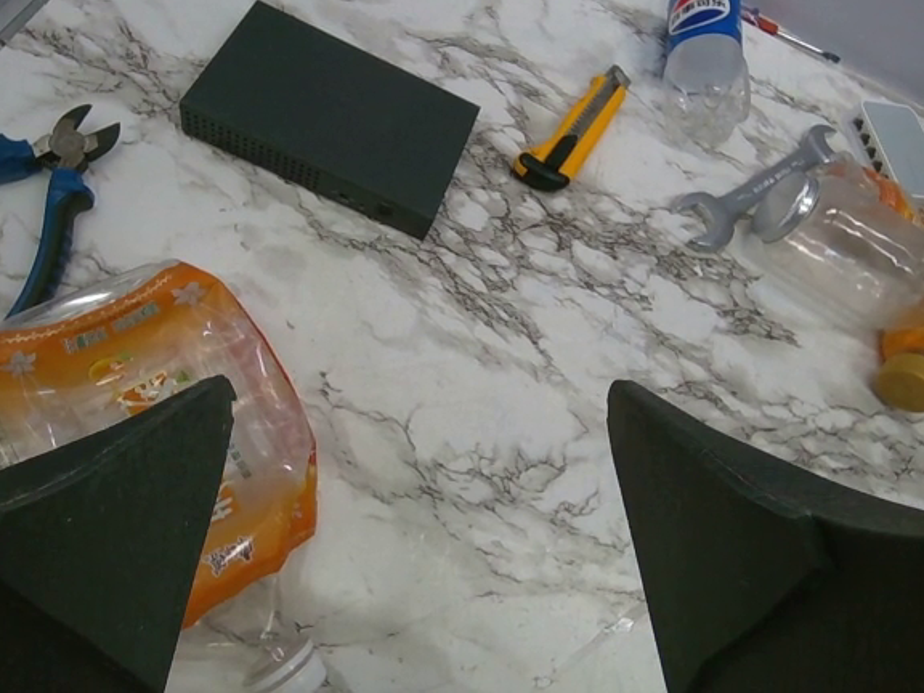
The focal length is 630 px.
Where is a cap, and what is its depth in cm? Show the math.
Pixel: (915, 384)
Opposite edges: (905, 409), (923, 356)
Size in pixels = √((923 - 905)² + (409 - 356)²) = 56 px
Physical size ≈ 4.0 cm
Depth = focal length × physical size / size in pixels = 630 × 4.0 / 56 = 45.0 cm
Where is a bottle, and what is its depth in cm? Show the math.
Pixel: (705, 71)
Opposite edges: (668, 37), (741, 37)
Size in pixels = 741 - 668 = 73 px
Physical size ≈ 5.4 cm
Depth = focal length × physical size / size in pixels = 630 × 5.4 / 73 = 46.6 cm
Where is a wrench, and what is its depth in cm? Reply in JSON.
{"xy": [719, 210], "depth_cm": 47.1}
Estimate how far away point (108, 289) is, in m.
0.264
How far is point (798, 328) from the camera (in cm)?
45.8
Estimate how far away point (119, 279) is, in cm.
26.8
